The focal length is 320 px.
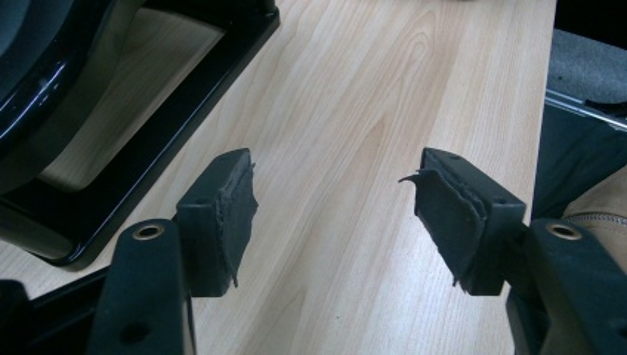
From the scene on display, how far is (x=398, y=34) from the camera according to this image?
0.998 feet

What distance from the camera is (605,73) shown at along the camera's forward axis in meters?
1.22

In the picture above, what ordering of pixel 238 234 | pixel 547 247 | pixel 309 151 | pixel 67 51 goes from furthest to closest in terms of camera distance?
pixel 309 151, pixel 67 51, pixel 238 234, pixel 547 247

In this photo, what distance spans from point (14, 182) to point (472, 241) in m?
0.16

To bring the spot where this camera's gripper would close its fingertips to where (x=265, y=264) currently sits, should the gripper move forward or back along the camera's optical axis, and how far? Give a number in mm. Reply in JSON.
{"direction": "forward", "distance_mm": 87}

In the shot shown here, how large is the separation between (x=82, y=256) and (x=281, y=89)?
18.1cm

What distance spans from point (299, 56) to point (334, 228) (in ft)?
0.53

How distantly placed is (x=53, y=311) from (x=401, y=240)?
0.18 m

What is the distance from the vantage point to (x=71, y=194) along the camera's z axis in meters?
0.20

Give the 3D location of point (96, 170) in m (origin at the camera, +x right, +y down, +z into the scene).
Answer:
(-0.154, -0.005, 0.226)

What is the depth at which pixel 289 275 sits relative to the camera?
7.77 inches

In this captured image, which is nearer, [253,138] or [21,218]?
[21,218]

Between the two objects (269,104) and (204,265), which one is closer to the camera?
(204,265)

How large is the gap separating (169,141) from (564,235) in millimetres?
227

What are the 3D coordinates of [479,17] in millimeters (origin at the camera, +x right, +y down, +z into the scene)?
(168, -163, 323)

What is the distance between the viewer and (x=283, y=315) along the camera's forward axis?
0.19 meters

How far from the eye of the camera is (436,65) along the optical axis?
0.29 meters

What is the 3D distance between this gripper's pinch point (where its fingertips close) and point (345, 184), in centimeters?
11.6

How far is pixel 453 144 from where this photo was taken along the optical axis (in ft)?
0.81

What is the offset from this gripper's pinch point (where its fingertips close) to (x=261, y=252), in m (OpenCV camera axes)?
(-0.043, 0.040, 0.090)

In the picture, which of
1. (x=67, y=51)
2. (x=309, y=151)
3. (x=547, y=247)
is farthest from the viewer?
(x=309, y=151)

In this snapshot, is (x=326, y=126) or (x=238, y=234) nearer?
(x=238, y=234)

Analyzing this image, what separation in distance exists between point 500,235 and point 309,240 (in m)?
0.14

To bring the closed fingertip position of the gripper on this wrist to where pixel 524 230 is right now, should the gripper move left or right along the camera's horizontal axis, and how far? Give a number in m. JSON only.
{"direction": "right", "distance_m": 0.039}

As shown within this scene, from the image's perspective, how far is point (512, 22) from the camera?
1.050ft

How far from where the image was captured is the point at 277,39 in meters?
0.29

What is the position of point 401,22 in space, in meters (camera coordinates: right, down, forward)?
(0.086, -0.152, 0.313)
